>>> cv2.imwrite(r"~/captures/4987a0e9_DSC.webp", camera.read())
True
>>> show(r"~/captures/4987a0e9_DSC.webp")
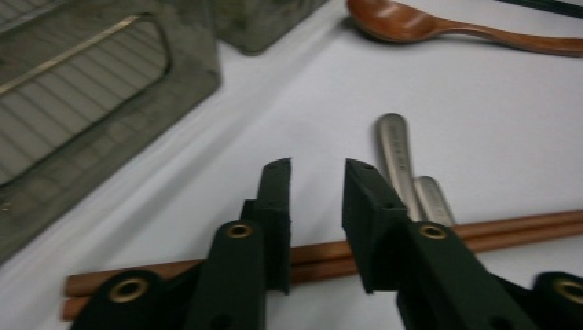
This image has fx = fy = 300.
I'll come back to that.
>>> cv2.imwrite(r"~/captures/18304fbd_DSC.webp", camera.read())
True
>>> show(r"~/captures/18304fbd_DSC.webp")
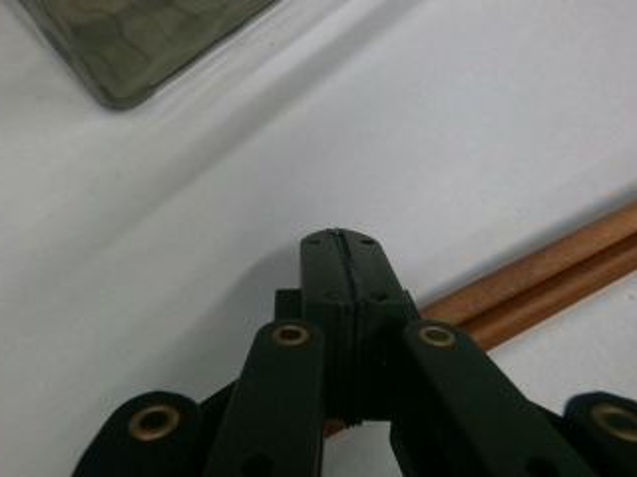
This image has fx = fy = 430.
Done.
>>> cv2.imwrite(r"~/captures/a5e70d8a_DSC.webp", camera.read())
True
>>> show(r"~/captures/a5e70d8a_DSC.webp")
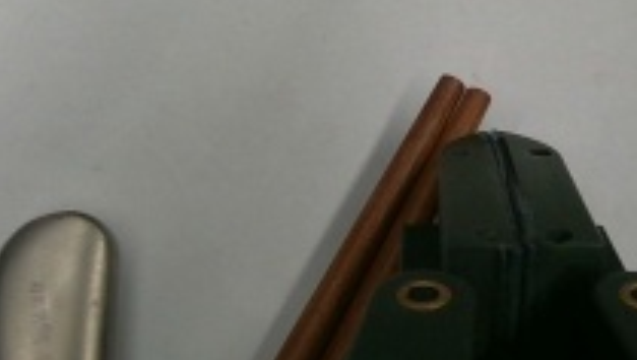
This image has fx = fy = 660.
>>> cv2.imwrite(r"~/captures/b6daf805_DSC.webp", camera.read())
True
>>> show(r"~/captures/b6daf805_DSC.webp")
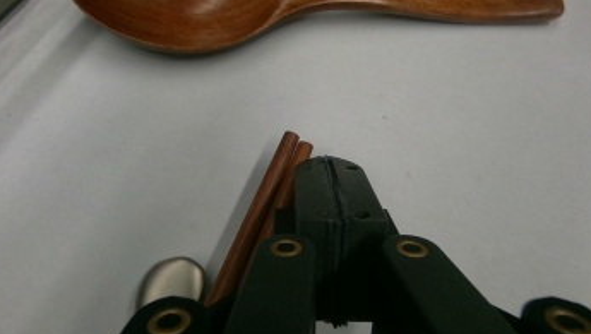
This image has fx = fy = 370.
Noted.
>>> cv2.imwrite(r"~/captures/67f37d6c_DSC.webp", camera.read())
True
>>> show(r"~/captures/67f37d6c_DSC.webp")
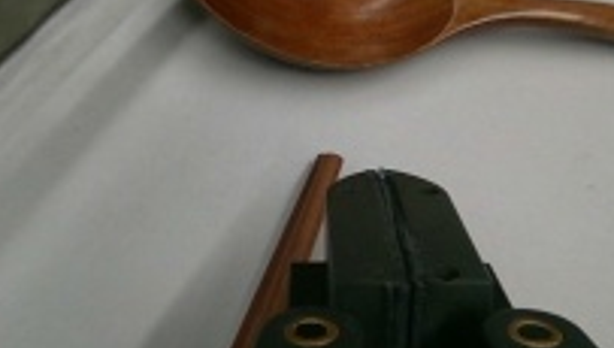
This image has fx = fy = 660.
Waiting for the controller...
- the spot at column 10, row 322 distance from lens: 0.127 metres
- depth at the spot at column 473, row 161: 0.154 metres
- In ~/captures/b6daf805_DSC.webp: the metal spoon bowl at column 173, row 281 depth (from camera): 0.096 metres
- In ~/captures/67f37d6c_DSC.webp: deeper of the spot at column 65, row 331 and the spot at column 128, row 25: the spot at column 128, row 25
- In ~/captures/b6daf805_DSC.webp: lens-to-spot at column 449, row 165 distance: 0.124 metres
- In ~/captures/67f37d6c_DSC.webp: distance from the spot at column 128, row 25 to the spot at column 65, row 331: 0.075 metres
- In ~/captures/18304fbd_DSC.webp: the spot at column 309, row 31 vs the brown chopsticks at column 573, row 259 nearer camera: the brown chopsticks at column 573, row 259
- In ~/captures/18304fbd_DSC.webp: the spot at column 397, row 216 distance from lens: 0.121 metres
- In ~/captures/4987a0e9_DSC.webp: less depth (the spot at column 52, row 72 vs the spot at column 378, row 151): the spot at column 52, row 72
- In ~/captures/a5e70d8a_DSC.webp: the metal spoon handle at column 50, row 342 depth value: 0.105 metres
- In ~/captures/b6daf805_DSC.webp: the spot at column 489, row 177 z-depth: 0.124 metres
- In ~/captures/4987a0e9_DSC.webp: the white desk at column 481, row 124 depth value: 0.177 metres
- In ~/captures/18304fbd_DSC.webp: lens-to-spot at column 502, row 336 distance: 0.105 metres
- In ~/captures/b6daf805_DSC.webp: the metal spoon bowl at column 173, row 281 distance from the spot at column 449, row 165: 0.092 metres
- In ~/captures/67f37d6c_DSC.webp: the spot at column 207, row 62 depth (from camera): 0.159 metres
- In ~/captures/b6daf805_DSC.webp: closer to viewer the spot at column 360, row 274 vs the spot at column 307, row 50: the spot at column 360, row 274
